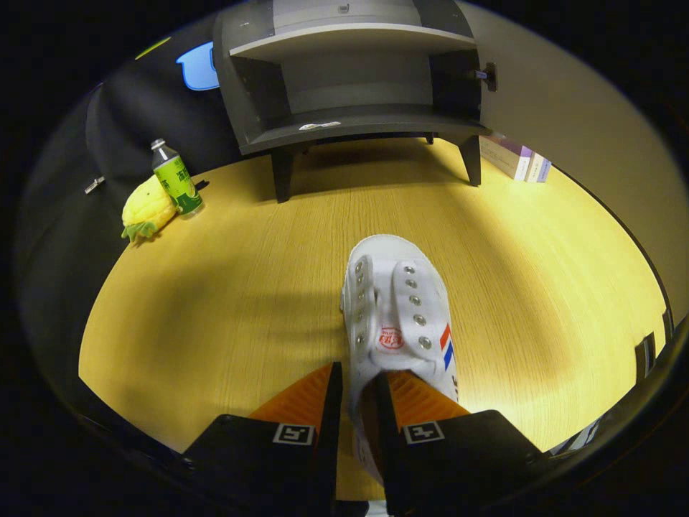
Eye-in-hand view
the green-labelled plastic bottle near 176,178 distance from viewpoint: 33.9 cm
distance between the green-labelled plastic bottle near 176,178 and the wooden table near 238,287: 30.1 cm
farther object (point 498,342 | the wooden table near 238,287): the wooden table near 238,287
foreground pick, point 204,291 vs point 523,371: point 523,371
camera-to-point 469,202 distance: 30.9 cm
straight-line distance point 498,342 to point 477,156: 30.2 cm
